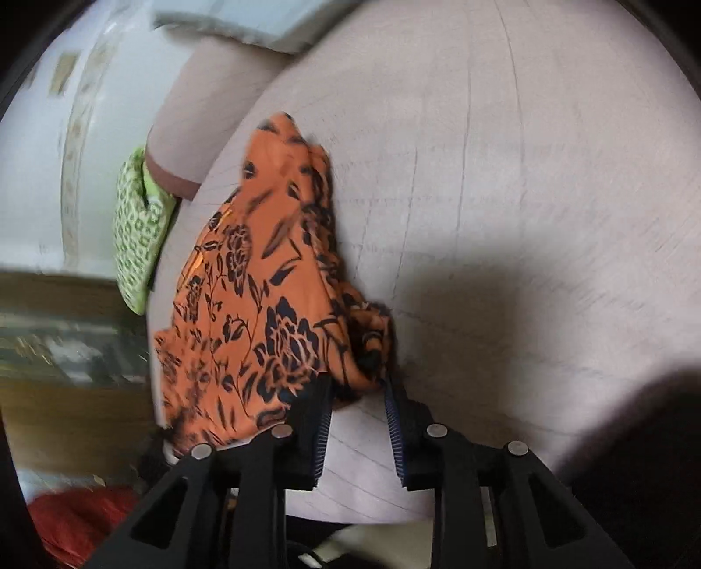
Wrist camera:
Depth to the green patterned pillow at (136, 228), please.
~56.4 centimetres

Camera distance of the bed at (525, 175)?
~9.6 centimetres

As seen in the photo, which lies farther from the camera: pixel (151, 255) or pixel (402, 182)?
Pixel (151, 255)

